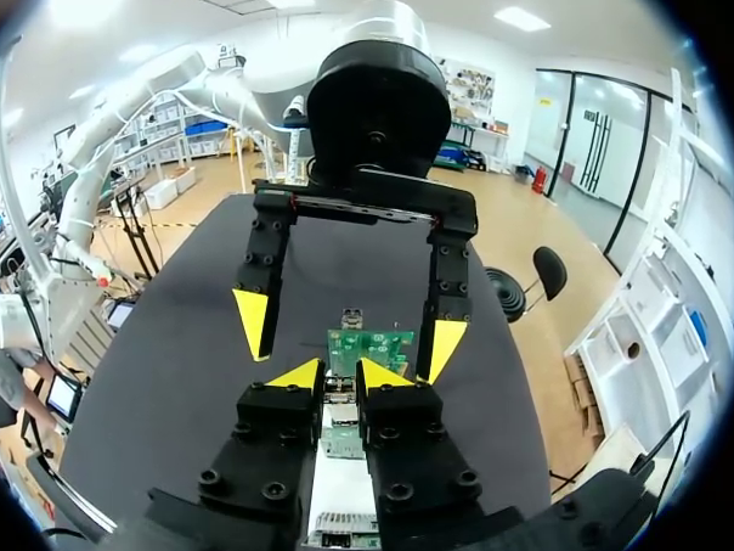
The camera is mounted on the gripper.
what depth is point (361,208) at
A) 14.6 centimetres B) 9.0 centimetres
A) 14.6 centimetres

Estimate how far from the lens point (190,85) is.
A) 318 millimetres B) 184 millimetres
A) 318 millimetres

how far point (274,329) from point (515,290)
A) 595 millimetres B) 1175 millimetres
B) 1175 millimetres

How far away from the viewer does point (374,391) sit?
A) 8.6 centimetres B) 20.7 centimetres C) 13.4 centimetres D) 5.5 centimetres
A) 8.6 centimetres

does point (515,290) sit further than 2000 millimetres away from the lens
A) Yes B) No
B) No

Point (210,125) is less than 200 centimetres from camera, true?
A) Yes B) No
B) No

